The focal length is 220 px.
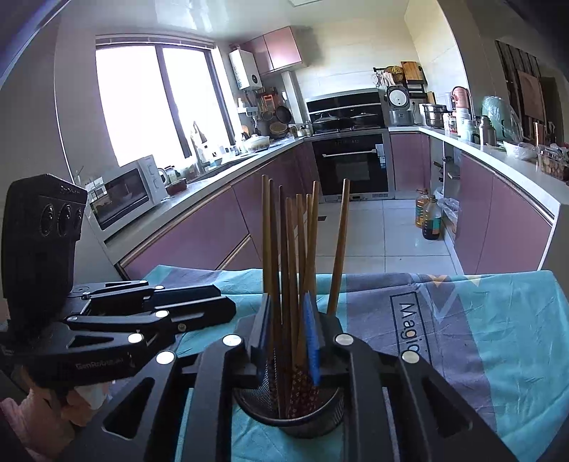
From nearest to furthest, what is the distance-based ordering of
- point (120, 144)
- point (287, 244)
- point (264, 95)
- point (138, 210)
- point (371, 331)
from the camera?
point (287, 244)
point (371, 331)
point (138, 210)
point (120, 144)
point (264, 95)

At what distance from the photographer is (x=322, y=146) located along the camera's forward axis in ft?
7.030

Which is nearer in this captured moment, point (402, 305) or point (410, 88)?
point (402, 305)

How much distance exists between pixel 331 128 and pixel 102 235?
2310 millimetres

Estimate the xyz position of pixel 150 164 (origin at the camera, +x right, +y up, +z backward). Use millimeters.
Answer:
(-636, 386, -830)

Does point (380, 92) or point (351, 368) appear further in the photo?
point (380, 92)

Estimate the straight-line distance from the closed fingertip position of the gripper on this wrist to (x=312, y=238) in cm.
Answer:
5.2

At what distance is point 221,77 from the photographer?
5.858ft

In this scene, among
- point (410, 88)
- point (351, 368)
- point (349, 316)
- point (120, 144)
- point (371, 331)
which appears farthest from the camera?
point (410, 88)

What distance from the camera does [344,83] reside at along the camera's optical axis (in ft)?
6.739

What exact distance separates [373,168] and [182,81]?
2.125m

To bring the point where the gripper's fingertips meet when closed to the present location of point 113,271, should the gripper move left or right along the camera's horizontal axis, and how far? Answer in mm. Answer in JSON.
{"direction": "left", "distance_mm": 488}

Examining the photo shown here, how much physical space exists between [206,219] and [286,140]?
5.278ft

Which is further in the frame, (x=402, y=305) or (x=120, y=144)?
(x=120, y=144)

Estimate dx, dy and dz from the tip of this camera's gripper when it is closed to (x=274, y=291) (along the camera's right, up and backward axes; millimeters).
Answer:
(-8, 8, -7)

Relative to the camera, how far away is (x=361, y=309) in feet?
0.900

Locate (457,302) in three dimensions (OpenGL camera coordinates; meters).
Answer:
(0.236, -0.078, -0.224)

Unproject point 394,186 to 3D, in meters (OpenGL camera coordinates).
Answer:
(1.177, 0.647, -2.097)

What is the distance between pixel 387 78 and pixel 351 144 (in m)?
1.047

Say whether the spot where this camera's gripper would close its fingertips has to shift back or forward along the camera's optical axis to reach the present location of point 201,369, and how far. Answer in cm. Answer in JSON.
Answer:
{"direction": "back", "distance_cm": 7.0}

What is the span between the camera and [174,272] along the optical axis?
1.619 ft

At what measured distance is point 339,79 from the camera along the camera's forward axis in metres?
2.043

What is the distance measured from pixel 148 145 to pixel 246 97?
137.8 centimetres

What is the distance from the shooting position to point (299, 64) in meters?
1.903

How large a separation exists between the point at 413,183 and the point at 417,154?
0.332 meters

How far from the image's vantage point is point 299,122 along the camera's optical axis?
2496mm

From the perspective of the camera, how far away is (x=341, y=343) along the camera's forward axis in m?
0.075
